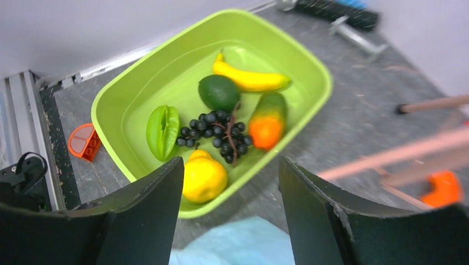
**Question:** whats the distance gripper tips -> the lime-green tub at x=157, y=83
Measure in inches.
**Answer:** 14.4 in

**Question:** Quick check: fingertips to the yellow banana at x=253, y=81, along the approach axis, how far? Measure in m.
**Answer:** 0.279 m

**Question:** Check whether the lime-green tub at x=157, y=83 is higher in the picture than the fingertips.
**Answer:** yes

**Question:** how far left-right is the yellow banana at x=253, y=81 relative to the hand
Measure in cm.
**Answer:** right 3.8 cm

